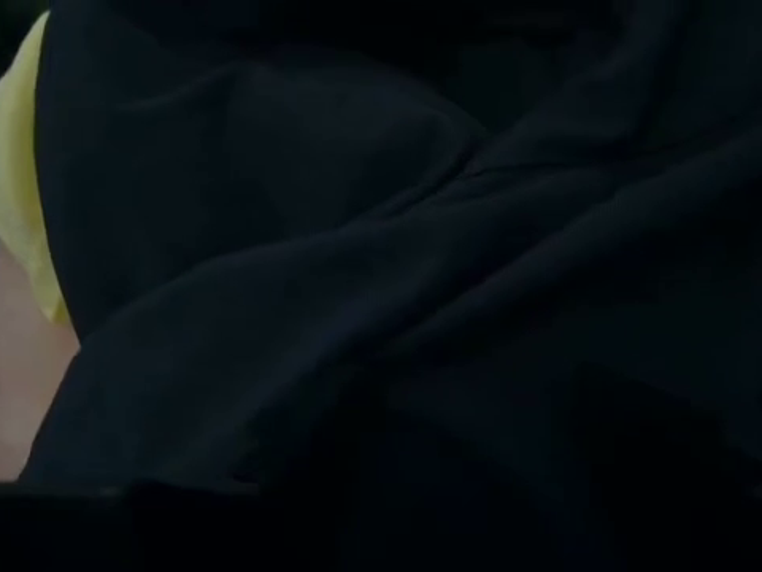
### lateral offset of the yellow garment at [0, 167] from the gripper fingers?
18.1 cm to the left, more or less.

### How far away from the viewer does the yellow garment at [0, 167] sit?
The yellow garment at [0, 167] sits about 21.0 cm away.

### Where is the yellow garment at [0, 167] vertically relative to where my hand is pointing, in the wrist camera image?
About 2.8 cm up.

